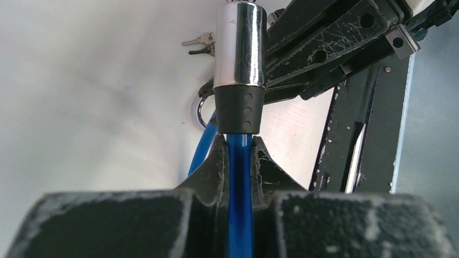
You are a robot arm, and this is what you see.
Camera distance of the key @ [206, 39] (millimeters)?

356 mm

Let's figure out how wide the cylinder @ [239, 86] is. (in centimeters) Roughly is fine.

2 cm

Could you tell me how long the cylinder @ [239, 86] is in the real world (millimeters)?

60 mm

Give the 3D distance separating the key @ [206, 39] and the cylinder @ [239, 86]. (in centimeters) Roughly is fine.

26 cm

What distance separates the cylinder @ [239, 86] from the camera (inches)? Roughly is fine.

5 in

